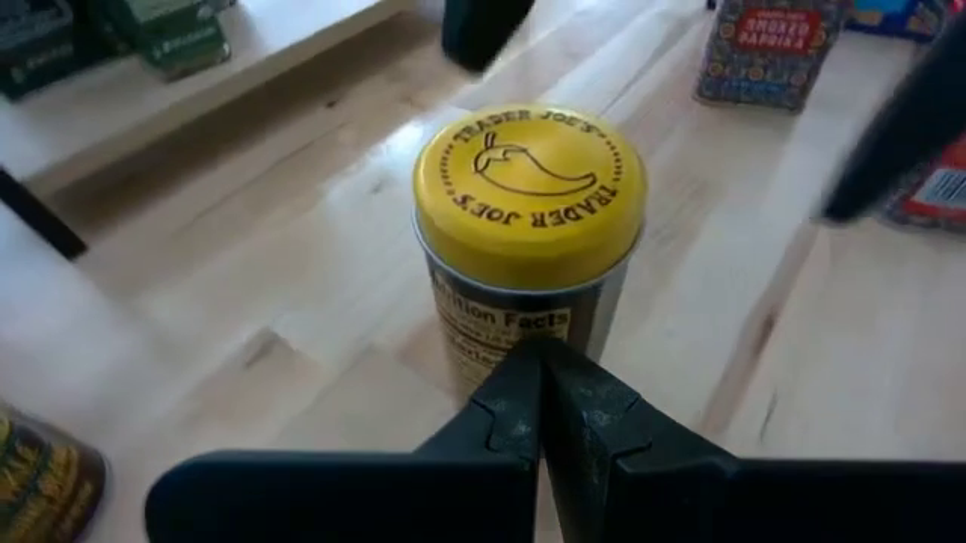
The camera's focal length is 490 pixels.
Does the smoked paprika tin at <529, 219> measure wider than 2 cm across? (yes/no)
yes

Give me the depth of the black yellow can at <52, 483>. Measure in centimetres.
14.6 cm

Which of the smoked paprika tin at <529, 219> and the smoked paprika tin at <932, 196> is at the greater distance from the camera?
the smoked paprika tin at <932, 196>

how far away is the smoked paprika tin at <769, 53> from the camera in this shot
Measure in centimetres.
27.6 cm

